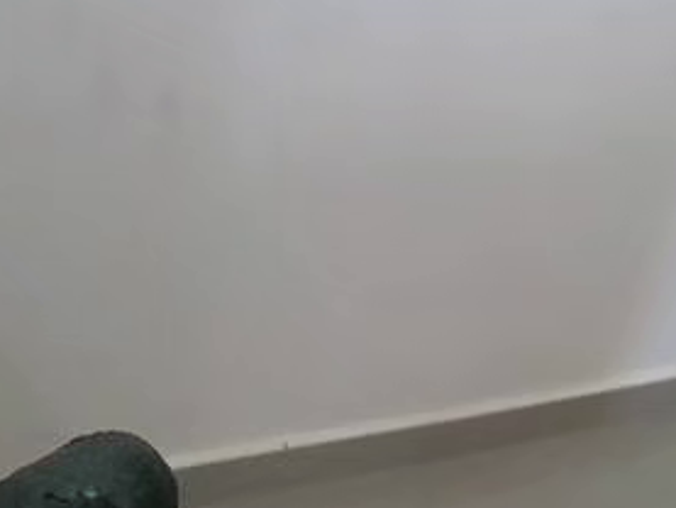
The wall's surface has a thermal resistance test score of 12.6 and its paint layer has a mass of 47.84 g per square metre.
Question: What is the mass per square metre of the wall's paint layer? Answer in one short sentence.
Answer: The wall's paint layer has a mass of 47.84 g per square metre.

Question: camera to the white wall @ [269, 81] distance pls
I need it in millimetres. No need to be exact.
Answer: About 902mm.

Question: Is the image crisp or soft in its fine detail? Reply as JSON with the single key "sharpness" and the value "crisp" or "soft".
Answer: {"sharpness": "soft"}

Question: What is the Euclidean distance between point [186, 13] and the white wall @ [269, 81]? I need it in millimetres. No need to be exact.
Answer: About 92mm.

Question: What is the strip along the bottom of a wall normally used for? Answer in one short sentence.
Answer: It covers the joint between the wall and the floor and protects the wall's base from knocks.

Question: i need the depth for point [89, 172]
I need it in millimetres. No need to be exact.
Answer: About 894mm.

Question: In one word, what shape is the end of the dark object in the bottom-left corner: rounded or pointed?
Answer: Rounded

